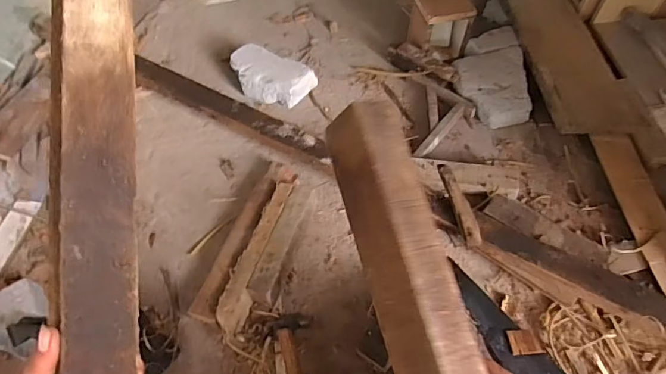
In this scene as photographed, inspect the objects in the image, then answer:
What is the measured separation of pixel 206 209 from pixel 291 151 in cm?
22.5

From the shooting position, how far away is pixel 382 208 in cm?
39.9

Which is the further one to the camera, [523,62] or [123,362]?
[523,62]

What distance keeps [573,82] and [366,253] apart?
991 millimetres

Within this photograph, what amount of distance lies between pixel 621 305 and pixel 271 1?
3.945 ft

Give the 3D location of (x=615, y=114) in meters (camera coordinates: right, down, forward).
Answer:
(0.655, -0.168, 1.085)

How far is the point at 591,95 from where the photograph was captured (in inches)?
44.44

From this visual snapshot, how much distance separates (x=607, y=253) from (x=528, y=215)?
15.5 cm

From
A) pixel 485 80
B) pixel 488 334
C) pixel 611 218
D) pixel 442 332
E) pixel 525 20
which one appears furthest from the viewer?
pixel 525 20

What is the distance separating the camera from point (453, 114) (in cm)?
111.0

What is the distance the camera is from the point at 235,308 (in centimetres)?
83.6

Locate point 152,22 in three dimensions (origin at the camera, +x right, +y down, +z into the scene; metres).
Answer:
(-0.531, -0.484, 1.371)

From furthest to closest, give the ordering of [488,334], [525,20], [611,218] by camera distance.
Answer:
1. [525,20]
2. [611,218]
3. [488,334]

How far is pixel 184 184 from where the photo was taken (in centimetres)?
106.2

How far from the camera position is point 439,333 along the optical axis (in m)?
0.364

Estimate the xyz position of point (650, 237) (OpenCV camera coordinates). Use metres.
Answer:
(0.629, 0.101, 0.924)

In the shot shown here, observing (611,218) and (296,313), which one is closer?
(296,313)

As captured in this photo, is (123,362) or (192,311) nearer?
(123,362)

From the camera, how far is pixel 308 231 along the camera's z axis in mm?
945

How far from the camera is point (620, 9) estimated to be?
3.999ft

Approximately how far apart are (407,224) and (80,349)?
270mm

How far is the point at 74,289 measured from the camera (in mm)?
353

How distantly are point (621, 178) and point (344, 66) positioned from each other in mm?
710
